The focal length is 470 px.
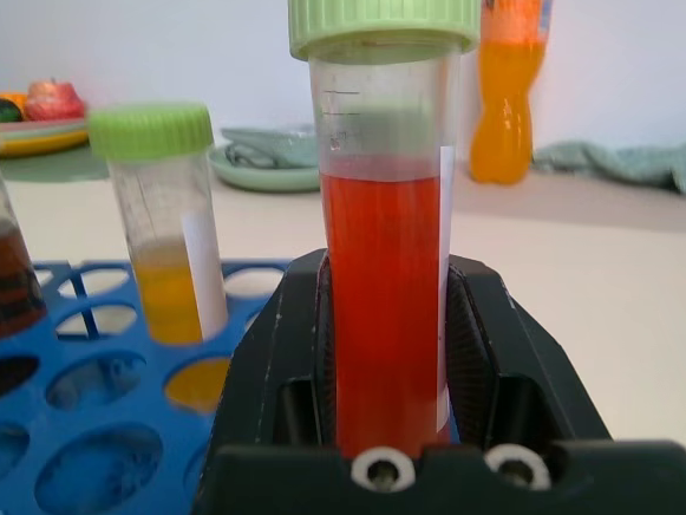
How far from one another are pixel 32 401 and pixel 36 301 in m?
0.05

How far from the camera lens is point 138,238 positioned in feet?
0.46

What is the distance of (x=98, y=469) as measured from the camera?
0.373ft

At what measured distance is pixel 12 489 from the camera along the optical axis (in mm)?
100

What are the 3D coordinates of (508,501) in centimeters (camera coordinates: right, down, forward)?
(1.9, 2.7, 5.1)

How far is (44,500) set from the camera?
0.332 feet

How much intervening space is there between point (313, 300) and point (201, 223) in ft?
0.22

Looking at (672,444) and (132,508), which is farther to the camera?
(132,508)

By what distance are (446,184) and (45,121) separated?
732mm

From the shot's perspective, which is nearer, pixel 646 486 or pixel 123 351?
pixel 646 486

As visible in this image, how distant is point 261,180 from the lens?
0.46m

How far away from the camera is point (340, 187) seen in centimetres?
8.8

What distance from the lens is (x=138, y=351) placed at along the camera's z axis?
0.15 metres

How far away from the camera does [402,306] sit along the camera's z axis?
8.9 cm

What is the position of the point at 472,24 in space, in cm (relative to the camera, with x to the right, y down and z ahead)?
(2.1, -3.8, 7.6)

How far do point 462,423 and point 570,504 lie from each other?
31 millimetres

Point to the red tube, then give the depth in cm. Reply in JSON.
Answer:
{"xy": [383, 288], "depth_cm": 8.8}
